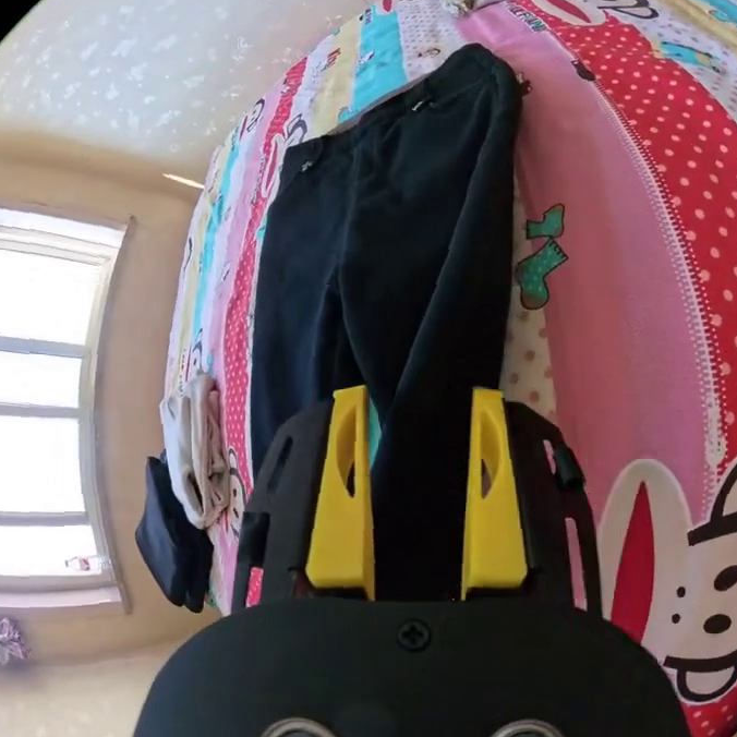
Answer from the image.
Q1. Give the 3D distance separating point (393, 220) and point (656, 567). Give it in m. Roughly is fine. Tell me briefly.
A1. They're about 0.34 m apart.

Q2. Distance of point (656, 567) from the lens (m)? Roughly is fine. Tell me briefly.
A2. 0.11 m or so.

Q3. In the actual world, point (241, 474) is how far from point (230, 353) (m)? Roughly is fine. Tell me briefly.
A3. Roughly 0.22 m in a straight line.

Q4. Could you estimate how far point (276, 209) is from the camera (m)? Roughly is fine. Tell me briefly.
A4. 0.42 m, roughly.

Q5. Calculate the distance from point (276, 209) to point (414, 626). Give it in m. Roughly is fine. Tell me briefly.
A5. My estimate is 0.50 m.

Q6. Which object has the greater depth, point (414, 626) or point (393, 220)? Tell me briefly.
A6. Point (393, 220) lies farther out.

